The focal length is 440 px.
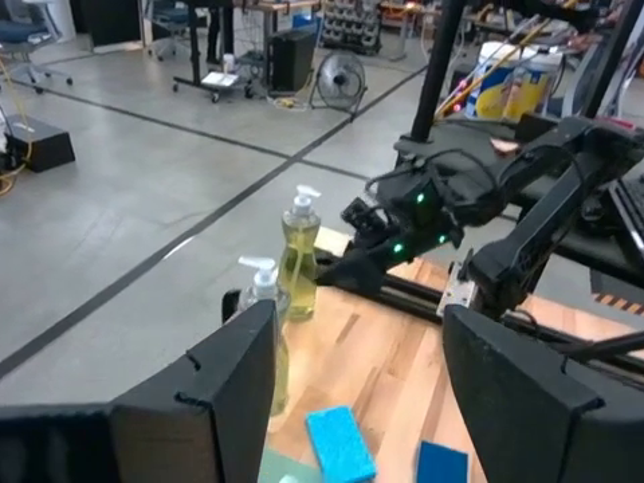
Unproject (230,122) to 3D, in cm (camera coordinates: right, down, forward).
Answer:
(-80.4, -104.0, 382.2)

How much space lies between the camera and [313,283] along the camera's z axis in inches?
29.29

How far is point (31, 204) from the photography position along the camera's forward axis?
8.341 ft

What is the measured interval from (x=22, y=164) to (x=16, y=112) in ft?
3.685

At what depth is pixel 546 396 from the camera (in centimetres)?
6.4

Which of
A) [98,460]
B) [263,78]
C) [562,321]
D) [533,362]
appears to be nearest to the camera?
[98,460]

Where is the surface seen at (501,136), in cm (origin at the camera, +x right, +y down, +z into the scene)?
(50.2, -29.5, 121.1)

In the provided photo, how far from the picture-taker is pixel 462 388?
9.4 centimetres

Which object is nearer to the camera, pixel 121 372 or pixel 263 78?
pixel 121 372

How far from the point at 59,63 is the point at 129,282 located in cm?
408.0

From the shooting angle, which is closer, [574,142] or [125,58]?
[574,142]

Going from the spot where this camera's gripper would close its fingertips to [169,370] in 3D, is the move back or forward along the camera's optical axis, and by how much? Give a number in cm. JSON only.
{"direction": "back", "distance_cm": 3.9}

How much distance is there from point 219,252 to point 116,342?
718 millimetres

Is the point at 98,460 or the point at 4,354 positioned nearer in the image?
the point at 98,460

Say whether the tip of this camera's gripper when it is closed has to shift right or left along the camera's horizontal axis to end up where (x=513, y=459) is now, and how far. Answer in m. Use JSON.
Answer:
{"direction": "right", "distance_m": 0.022}

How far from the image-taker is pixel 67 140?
2939mm

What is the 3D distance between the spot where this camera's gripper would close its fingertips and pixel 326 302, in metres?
0.713

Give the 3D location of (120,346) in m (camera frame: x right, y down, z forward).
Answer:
(-0.814, 0.425, 1.747)

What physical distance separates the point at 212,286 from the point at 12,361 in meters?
0.828

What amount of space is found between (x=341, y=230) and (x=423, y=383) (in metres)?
1.921

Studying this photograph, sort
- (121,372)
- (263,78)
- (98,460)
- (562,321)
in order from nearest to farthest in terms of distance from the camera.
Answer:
(98,460) → (562,321) → (121,372) → (263,78)

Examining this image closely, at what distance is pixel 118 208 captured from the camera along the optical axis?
257.9cm

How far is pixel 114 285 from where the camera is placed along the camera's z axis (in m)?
2.041

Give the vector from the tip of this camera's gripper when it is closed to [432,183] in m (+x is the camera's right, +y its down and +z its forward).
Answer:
(0.128, -0.093, 0.435)

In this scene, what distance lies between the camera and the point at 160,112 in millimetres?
3897

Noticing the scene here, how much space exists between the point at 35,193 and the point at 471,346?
3.126m

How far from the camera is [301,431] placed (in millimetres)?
597
